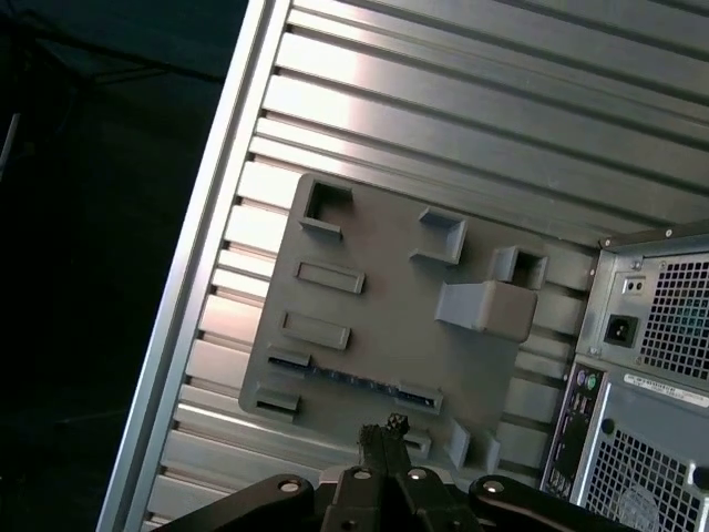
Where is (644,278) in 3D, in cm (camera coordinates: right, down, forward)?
(22.3, 0.5, 33.4)

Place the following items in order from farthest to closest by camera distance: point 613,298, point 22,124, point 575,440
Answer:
point 22,124
point 613,298
point 575,440

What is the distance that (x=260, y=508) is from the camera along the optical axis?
0.097 metres

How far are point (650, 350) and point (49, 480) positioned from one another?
1415 mm

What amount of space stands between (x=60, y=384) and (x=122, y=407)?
17.9 centimetres

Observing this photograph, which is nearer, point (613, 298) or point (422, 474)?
point (422, 474)

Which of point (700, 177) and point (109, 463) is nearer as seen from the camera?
point (700, 177)

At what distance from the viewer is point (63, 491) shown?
45.40 inches

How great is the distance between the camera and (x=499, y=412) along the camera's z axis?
37.2 centimetres

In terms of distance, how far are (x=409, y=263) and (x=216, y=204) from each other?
174mm

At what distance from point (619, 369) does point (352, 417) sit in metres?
0.207

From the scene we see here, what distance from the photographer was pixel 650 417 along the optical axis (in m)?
0.269

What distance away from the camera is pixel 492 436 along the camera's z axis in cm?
34.7

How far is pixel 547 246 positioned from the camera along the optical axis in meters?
0.383

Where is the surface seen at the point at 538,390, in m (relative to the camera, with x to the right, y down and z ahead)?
(0.161, 0.103, 0.378)

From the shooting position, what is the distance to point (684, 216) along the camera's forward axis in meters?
0.386

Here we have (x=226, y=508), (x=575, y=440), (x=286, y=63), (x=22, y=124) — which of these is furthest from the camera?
(x=22, y=124)

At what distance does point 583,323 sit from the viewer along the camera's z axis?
14.64 inches

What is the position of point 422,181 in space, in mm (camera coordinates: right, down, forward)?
(61, -79, 383)

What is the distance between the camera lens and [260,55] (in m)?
0.385

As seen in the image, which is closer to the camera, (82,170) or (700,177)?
(700,177)

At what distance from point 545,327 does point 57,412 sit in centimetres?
128.1

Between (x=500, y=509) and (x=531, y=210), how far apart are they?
32.4 cm
